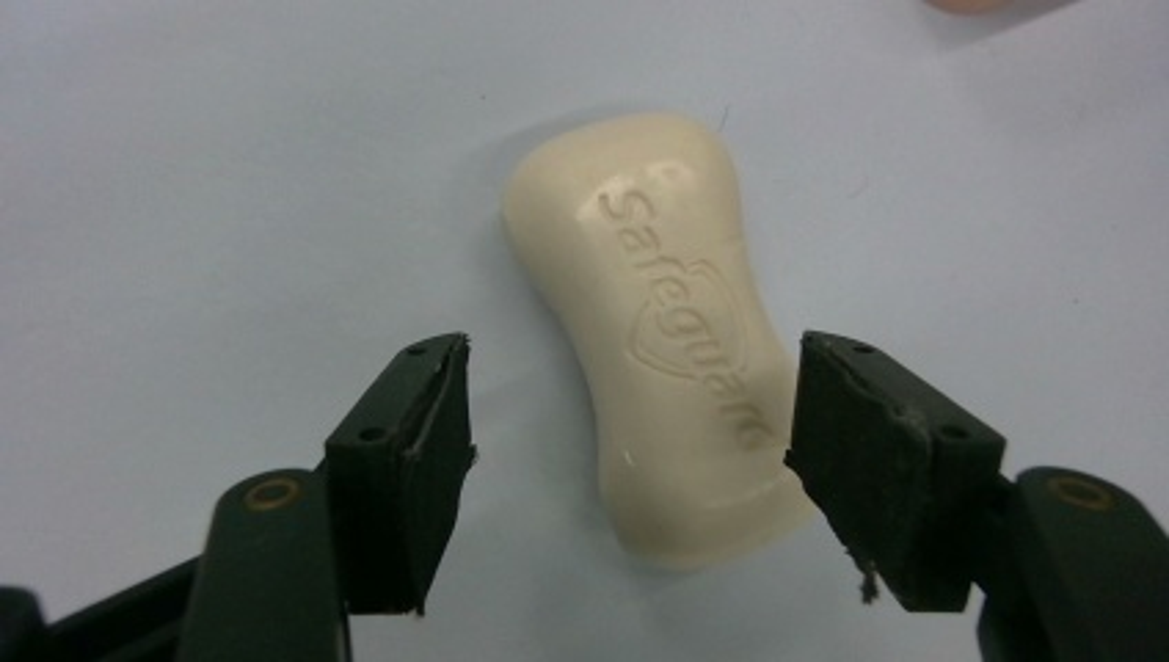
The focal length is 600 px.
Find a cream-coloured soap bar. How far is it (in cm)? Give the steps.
Pixel: (621, 191)
Edge pixels: (596, 126), (738, 553)
Apparent span = sqrt((738 - 596)^2 + (553 - 126)^2) = 450 px
True span: about 9.4 cm
Distance from the camera = focal length * true span / apparent span = 600 * 9.4 / 450 = 12.5 cm
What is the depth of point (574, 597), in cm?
13.7
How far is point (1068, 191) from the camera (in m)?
0.17
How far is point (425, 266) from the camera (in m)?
0.14
